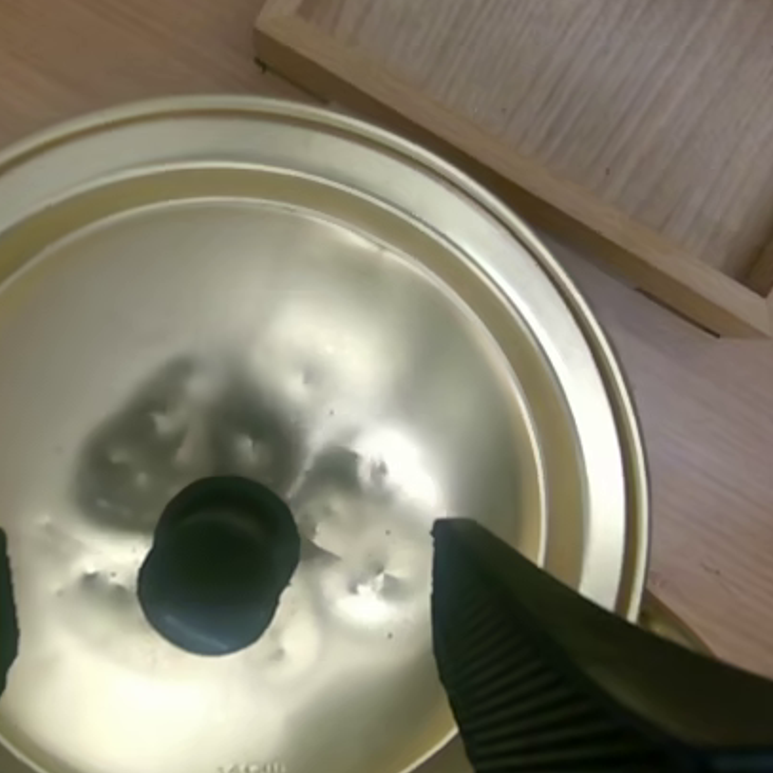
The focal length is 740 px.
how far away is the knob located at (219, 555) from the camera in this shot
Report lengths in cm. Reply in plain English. The z-distance from the camera to the knob located at (219, 555) is 12 centimetres.
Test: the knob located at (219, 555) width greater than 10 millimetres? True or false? true
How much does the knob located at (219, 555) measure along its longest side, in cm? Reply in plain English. Based on the photo, the length of the knob located at (219, 555) is estimated at 3 centimetres.
